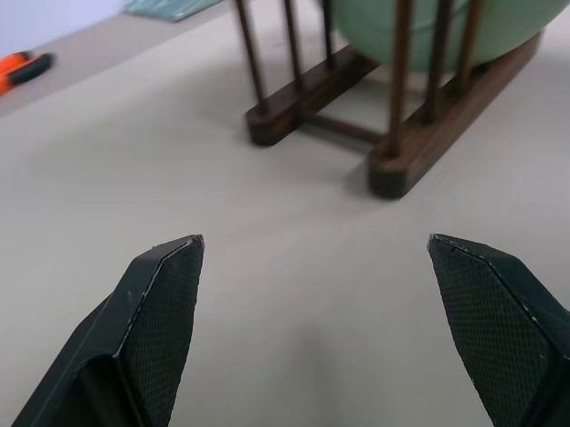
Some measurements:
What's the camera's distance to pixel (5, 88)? 40.3cm
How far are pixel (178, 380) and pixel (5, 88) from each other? 47.3cm
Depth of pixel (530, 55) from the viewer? 27.5cm
